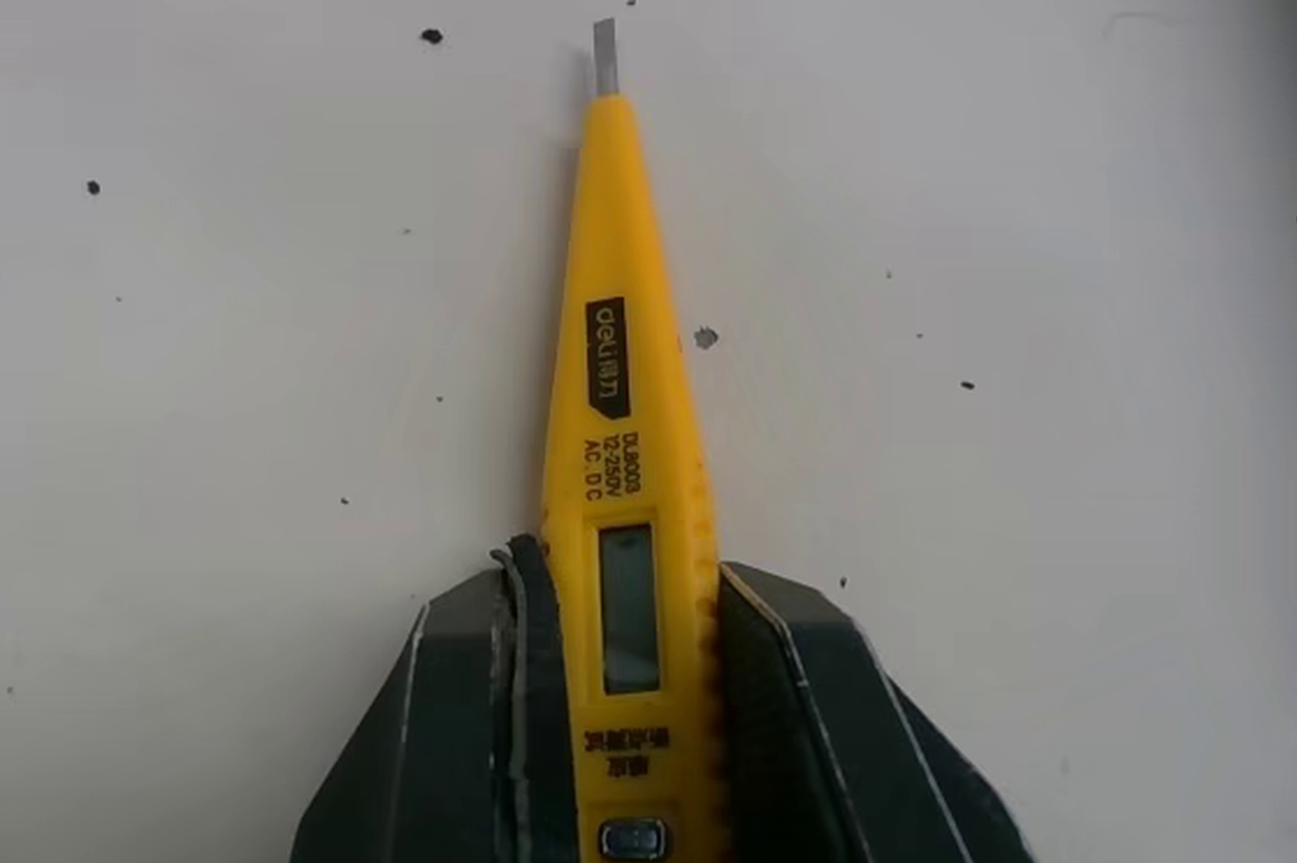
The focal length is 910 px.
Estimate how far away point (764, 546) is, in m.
0.099
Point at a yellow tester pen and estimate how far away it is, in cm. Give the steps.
Pixel: (625, 516)
Edge pixels: (553, 575), (715, 563)
Size in pixels = sqrt((715 - 553)^2 + (575 - 563)^2) = 162 px
True size ≈ 1.7 cm
Depth = focal length * true size / size in pixels = 910 * 1.7 / 162 = 9.5 cm
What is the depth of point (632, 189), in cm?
10.7
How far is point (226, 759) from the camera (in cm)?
9.6
